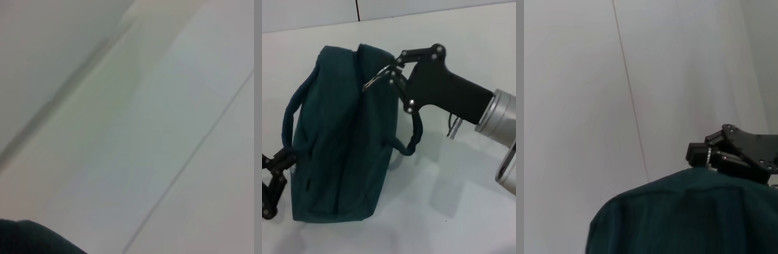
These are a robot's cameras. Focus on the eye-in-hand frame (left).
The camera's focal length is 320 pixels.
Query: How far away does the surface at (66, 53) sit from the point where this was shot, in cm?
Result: 126.7 cm.
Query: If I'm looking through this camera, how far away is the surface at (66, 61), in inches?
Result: 50.0 in.
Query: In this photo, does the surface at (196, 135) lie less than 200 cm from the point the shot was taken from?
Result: Yes.
